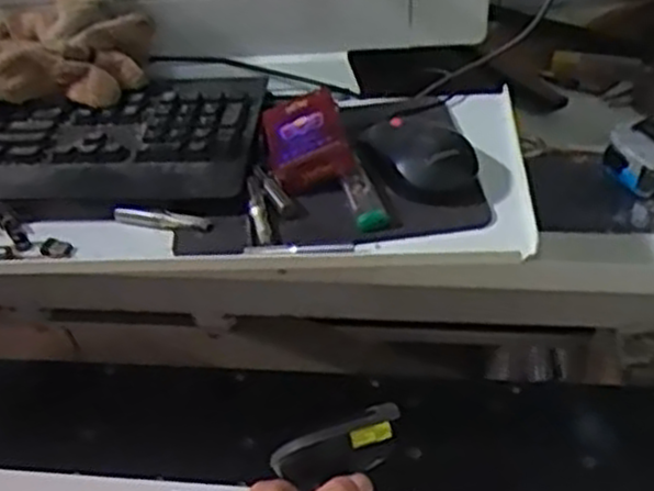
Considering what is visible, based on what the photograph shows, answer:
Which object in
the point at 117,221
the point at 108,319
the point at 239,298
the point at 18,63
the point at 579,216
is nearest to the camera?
the point at 117,221

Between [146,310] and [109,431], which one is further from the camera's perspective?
[146,310]

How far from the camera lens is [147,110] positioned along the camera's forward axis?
0.721m

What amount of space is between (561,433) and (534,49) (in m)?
0.469

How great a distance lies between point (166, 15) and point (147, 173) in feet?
0.696

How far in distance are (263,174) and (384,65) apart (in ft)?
0.649

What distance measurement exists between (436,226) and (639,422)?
0.956 ft

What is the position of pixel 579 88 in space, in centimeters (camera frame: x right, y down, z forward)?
(25.4, -15.7, 89.5)

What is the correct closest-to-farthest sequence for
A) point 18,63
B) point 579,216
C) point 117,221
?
point 117,221, point 18,63, point 579,216

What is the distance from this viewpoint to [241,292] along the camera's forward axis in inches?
43.75

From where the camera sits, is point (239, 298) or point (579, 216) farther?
point (239, 298)

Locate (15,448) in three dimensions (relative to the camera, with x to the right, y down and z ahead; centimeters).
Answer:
(-27.6, 18.0, 76.0)

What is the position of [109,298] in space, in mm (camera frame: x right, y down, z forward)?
(-304, 73, 1207)

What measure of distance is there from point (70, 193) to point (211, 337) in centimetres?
64.8

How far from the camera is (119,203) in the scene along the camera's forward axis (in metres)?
0.658

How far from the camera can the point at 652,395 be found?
2.552ft

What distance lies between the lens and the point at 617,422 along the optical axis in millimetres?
762

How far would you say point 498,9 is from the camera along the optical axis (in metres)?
0.949

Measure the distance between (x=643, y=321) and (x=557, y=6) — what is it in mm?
402

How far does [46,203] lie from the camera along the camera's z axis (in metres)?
0.663

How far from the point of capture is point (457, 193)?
617mm

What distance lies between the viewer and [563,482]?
0.708 metres
